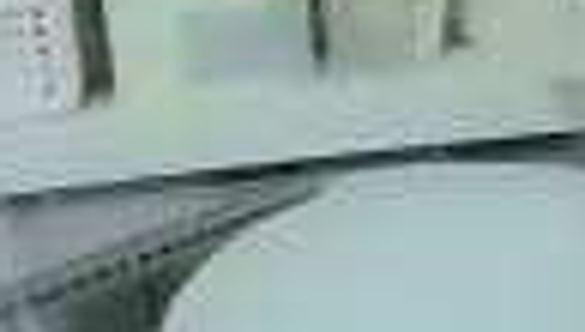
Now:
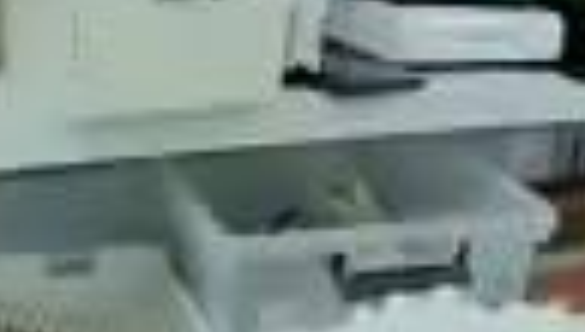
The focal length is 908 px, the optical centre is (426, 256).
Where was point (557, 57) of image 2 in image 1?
out of view
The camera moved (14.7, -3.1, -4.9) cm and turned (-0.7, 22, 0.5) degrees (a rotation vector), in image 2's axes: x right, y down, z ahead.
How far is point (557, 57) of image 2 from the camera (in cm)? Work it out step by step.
Match in image 1: out of view, so can't triangulate
Depth ≈ 120.8 cm
